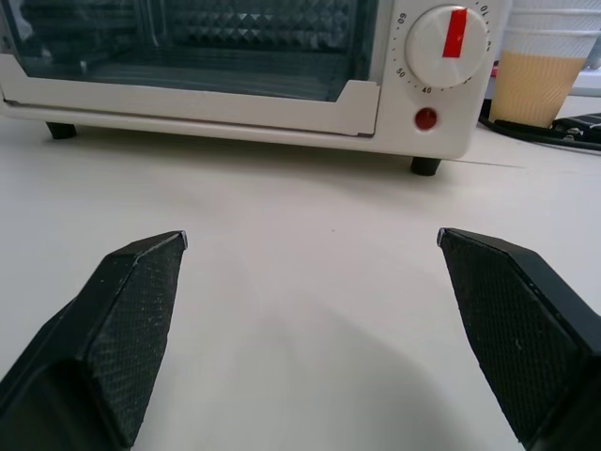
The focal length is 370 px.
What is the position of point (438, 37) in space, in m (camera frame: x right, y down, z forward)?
(0.079, -0.103, 0.203)

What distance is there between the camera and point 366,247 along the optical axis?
0.608ft

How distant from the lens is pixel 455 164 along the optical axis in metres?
0.291

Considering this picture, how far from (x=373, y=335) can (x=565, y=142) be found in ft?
1.063

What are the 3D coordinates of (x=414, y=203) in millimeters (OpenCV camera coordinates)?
(76, -13, 235)

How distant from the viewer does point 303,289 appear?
0.506 feet

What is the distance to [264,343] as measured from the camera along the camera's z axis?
5.10 inches

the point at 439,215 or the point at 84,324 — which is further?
the point at 439,215

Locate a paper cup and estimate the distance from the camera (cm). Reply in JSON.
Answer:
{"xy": [545, 61], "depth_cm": 33.9}

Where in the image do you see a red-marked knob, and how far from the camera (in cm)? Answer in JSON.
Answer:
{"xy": [448, 44], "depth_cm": 20.2}

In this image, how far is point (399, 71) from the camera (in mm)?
220

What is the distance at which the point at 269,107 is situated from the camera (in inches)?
9.21

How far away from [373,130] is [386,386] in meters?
0.168

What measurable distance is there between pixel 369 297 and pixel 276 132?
0.134 m

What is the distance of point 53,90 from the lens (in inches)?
10.00

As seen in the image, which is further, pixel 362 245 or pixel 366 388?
pixel 362 245

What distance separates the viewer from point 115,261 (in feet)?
0.241

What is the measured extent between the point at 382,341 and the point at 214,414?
0.060 m

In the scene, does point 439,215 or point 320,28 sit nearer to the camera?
point 439,215
